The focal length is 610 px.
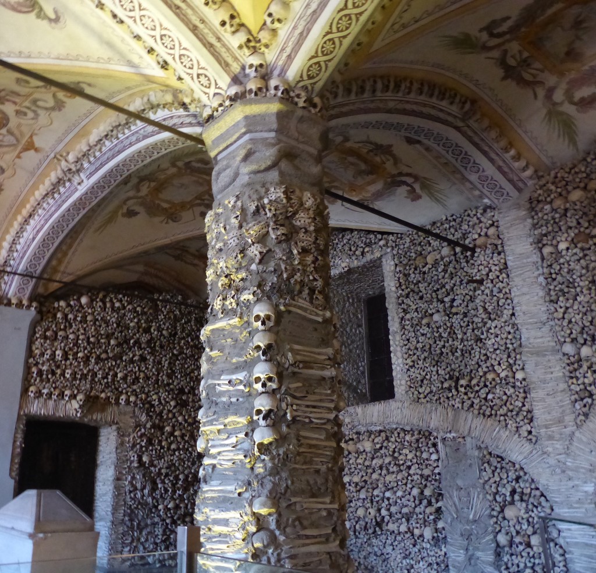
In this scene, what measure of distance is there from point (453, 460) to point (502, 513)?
0.54 meters

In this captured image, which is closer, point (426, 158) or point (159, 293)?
point (426, 158)

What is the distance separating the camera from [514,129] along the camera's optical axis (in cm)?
476

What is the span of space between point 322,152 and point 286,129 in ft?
0.91

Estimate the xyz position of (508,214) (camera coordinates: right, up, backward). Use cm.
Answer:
(174, 59, -505)

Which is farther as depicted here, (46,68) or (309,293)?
(46,68)

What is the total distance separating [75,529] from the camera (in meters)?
2.94

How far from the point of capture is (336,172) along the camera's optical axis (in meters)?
5.35

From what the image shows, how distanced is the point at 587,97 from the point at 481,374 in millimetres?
2220

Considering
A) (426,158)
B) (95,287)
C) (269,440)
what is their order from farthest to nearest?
(95,287), (426,158), (269,440)

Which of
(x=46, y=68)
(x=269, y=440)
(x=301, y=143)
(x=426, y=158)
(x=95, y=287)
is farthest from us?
(x=95, y=287)

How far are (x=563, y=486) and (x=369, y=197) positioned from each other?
2910 mm

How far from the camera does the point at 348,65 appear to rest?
137 inches

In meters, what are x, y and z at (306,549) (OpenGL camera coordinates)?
(0.03, -1.07, -2.49)

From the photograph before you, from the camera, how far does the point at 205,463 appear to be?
2758mm

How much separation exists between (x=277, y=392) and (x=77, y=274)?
4.15m

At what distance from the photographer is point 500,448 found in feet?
15.1

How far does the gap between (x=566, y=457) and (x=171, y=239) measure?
4.09 metres

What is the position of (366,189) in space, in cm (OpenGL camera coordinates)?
(63, 89, -559)

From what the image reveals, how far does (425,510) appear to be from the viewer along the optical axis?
5008mm

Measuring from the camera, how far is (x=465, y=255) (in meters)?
5.30

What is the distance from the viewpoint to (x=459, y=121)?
15.0 feet

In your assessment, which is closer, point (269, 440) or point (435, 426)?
point (269, 440)
